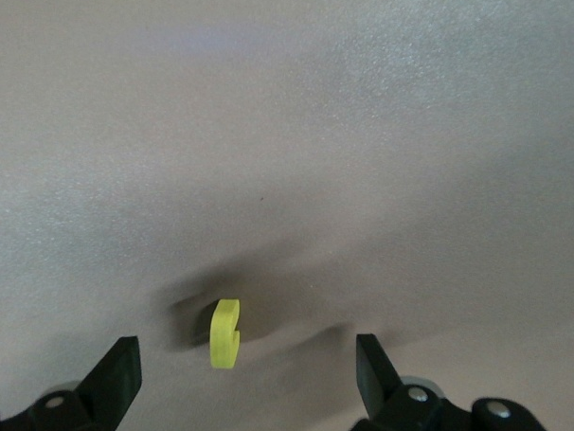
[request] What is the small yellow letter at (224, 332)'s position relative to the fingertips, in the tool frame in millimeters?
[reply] Left by 8 millimetres, then up by 16 millimetres, then back by 25 millimetres.
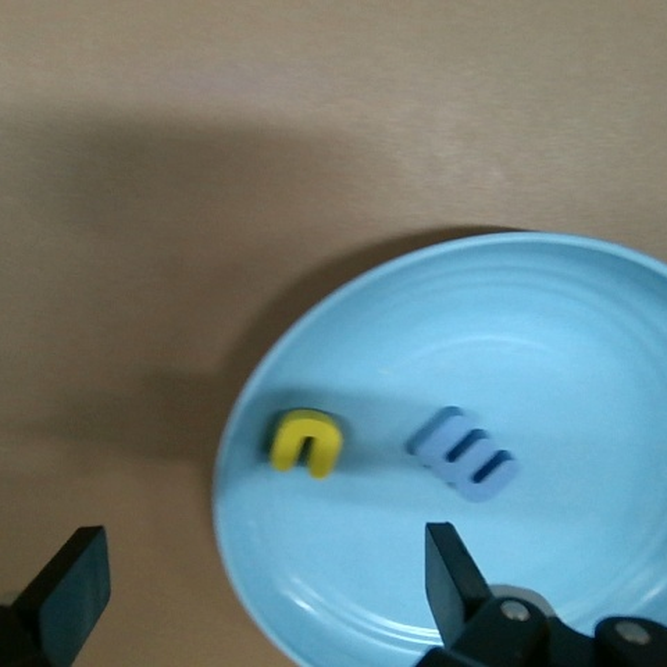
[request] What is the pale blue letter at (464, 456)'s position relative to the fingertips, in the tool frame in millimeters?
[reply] Right by 71 millimetres, then up by 11 millimetres, then forward by 36 millimetres.
